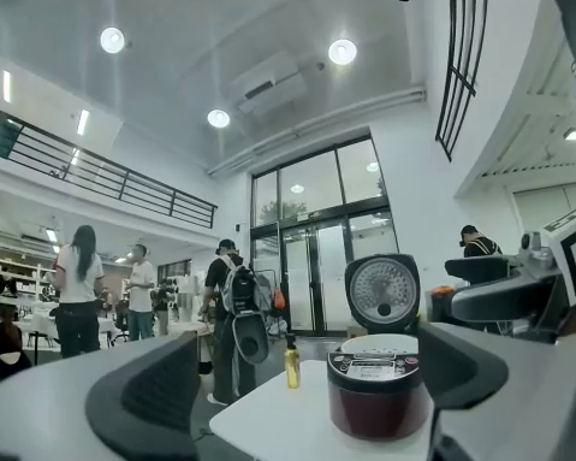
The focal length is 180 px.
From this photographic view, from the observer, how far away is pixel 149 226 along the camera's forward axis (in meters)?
3.60

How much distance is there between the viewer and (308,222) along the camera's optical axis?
408.7 centimetres

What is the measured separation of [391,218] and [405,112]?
8.178 feet

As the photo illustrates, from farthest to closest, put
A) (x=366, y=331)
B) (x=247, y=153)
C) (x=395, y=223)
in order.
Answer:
(x=247, y=153) → (x=395, y=223) → (x=366, y=331)

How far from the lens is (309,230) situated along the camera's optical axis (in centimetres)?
408.7

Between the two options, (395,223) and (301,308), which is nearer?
(395,223)

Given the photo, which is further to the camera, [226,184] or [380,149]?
[226,184]

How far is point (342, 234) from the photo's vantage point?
3.68m

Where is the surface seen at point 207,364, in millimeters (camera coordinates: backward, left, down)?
(-1602, 893, 1392)

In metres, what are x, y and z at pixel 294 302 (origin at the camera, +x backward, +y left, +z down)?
(-3.889, -0.113, 1.618)

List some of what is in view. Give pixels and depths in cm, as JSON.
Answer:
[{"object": "cooker", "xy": [376, 390], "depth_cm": 21.6}]

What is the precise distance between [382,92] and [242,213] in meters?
4.61

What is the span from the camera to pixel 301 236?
417.3cm

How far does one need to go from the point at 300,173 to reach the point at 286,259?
222.5cm

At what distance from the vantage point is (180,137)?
14.636 feet

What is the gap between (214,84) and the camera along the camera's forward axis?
3.54 m

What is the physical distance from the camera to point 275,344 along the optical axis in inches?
127.04

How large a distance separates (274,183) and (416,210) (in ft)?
11.83
